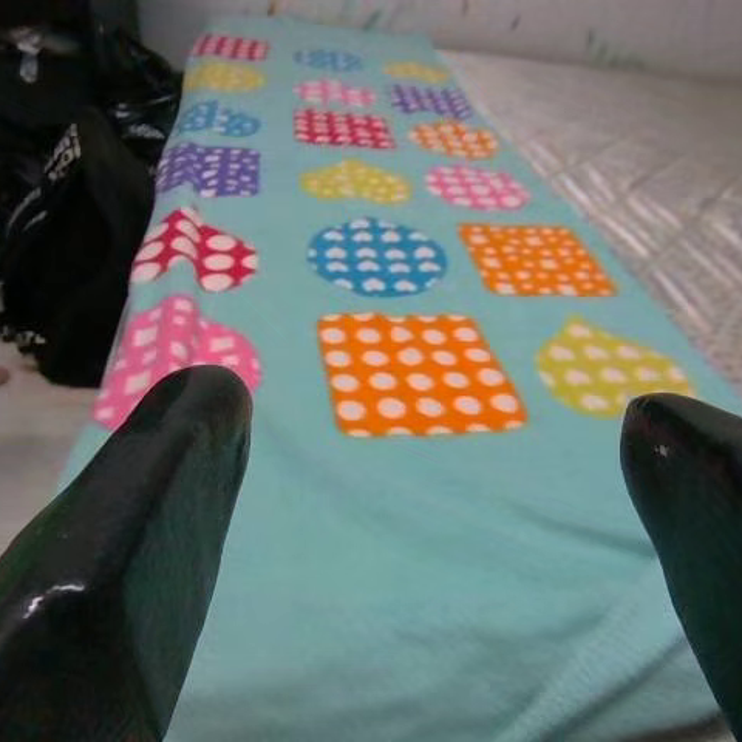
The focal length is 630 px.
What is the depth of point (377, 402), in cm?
44.3
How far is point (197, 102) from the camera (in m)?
0.85
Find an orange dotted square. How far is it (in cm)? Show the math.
Pixel: (419, 374)
Edge pixels: (328, 376), (502, 371)
Apparent size = sqrt((502 - 328)^2 + (376 - 371)^2) = 174 px
Actual size ≈ 13.6 cm
Distance = focal length * actual size / apparent size = 630 * 13.6 / 174 = 49.2 cm
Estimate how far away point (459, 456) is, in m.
0.41
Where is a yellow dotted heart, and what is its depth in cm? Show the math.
Pixel: (351, 178)
Edge pixels: (302, 176), (407, 185)
Apparent size = sqrt((407 - 302)^2 + (185 - 176)^2) = 105 px
Actual size ≈ 12.4 cm
Distance = focal length * actual size / apparent size = 630 * 12.4 / 105 = 74.4 cm
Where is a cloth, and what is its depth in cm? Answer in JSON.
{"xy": [441, 575], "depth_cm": 33.8}
